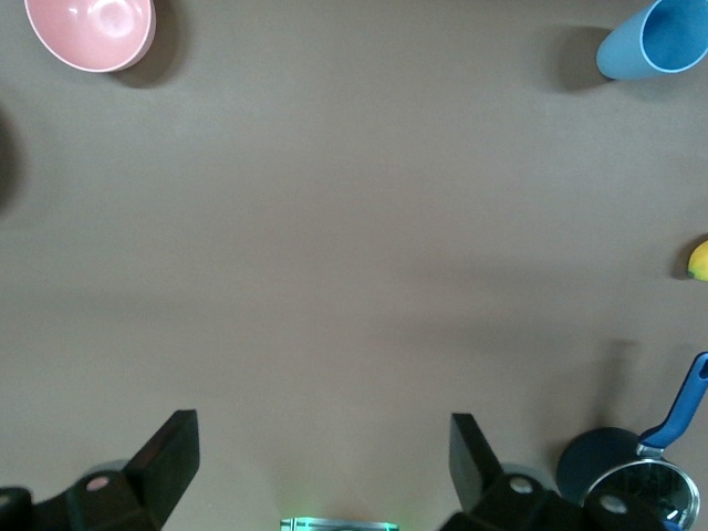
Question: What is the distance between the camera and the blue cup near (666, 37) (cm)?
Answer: It's 49.7cm away.

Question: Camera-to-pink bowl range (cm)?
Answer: 50.8cm from the camera.

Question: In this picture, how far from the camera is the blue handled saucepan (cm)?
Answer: Its depth is about 58.4cm.

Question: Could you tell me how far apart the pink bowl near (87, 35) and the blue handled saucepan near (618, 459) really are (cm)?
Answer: About 87.6cm, straight-line.

